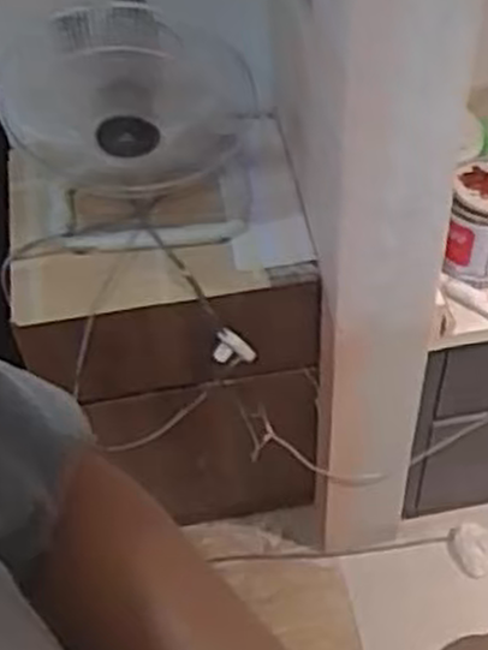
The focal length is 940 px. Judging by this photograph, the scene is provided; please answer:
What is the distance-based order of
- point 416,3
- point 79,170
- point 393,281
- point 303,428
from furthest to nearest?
1. point 303,428
2. point 79,170
3. point 393,281
4. point 416,3

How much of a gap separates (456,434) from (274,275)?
595 millimetres

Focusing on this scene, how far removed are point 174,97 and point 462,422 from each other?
0.937m

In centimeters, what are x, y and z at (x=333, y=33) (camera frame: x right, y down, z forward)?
(14.5, -47.3, 150.9)

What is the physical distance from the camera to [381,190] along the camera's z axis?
4.933 feet

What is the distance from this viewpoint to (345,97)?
1509mm

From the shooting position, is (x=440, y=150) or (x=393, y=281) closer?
(x=440, y=150)

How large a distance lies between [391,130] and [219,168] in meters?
0.430

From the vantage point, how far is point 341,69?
1.507 m

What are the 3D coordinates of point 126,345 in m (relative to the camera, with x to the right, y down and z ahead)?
(-0.217, 0.037, 1.787)

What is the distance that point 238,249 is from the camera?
178.2 centimetres

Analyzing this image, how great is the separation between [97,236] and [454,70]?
76.0 centimetres

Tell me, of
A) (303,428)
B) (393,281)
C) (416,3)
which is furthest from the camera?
(303,428)

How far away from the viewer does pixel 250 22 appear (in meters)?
1.610

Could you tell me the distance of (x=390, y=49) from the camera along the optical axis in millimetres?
1421

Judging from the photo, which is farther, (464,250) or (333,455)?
(333,455)

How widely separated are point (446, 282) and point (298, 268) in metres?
0.287

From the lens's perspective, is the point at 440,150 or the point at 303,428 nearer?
the point at 440,150

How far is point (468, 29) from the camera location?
51.77 inches

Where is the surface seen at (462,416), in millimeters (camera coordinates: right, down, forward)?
(468, 196, 2001)

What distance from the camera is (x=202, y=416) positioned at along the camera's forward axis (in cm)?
193.7

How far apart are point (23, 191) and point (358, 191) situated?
2.153 feet

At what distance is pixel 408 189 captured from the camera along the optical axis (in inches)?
58.34
